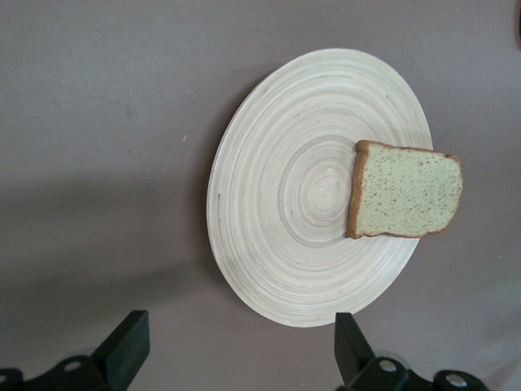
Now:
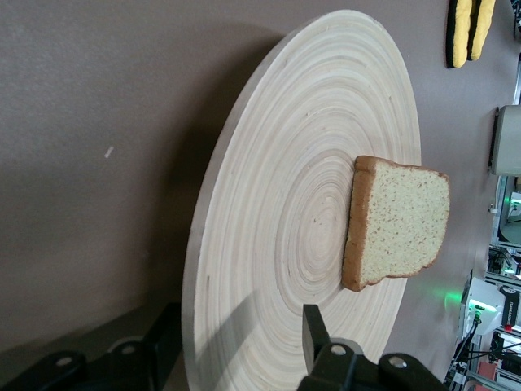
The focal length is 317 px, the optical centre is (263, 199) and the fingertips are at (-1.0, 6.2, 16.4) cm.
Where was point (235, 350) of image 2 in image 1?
[245, 251]
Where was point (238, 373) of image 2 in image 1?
[250, 266]
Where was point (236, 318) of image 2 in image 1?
[244, 230]
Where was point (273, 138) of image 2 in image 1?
[268, 129]
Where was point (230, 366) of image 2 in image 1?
[243, 260]
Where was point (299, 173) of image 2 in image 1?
[298, 150]
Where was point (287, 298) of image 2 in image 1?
[290, 229]
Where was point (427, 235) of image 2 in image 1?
[433, 206]
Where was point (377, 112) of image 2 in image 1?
[375, 107]
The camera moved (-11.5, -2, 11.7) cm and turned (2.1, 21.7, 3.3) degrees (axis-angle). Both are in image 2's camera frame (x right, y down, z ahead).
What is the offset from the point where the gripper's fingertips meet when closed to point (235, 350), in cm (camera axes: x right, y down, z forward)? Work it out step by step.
In image 1: (245, 251)
Lens distortion: small
Without the rotation = (245, 251) rotated by (-2.1, -21.7, -3.3) degrees = (119, 274)
Parallax in x = 119 - 235 = -116 px
Pixels from centre = 119 - 263 = -144 px
Depth = (focal length * move right - pixels from centre * move ahead) / parallax = (317 * (-11.5) - (-144) * 11.7) / (-116) = (-3645.5 - (-1684.8)) / (-116) = -1960.7 / (-116) = 16.9 cm
Right of the camera = (x - centre x) * depth / focal length = (235 - 263) * 16.9 / 317 = -1.5 cm
Down from the camera = (y - centre y) * depth / focal length = (350 - 199) * 16.9 / 317 = 8.1 cm
Offset = (right, down, depth) - fingertips = (-1.5, 8.1, 16.9) - (-1.0, 6.2, 16.4) = (-0.5, 1.9, 0.5) cm
Between the fingers? no
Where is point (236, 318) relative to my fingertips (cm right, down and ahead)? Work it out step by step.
In image 1: (244, 230)
Lens distortion: small
Without the rotation = (244, 230) rotated by (-2.1, -21.7, -3.3) degrees = (116, 251)
Parallax in x = 116 - 236 = -120 px
Pixels from centre = 116 - 263 = -147 px
Depth = (focal length * move right - pixels from centre * move ahead) / parallax = (317 * (-11.5) - (-147) * 11.7) / (-120) = (-3645.5 - (-1719.9)) / (-120) = -1925.6 / (-120) = 16.0 cm
Right of the camera = (x - centre x) * depth / focal length = (236 - 263) * 16.0 / 317 = -1.4 cm
Down from the camera = (y - centre y) * depth / focal length = (318 - 199) * 16.0 / 317 = 6.0 cm
Offset = (right, down, depth) - fingertips = (-1.4, 6.0, 16.0) - (-1.0, 6.2, 16.4) = (-0.4, -0.2, -0.4) cm
Between the fingers? yes
